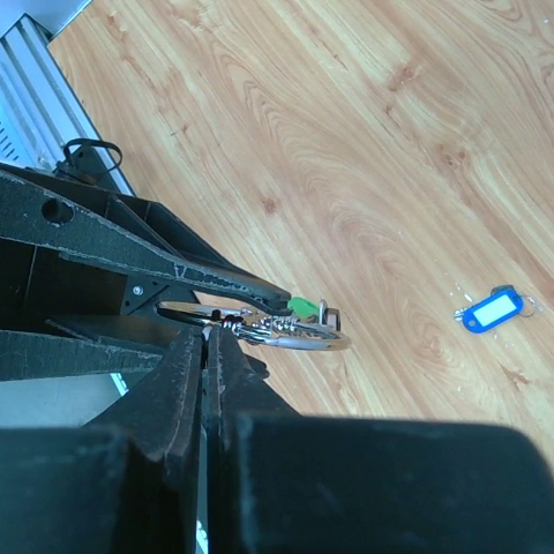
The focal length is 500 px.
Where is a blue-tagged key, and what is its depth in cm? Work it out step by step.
Location: (492, 309)
Edge pixels: (463, 324), (521, 294)
Span in the image = sqrt((521 - 463)^2 + (324 - 294)^2) = 65 px
Actual span ≈ 5.1 cm
Distance = focal length * actual span / span in the image = 500 * 5.1 / 65 = 39.2 cm
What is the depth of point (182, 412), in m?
0.082
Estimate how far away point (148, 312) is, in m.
0.203
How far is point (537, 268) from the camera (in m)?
0.407
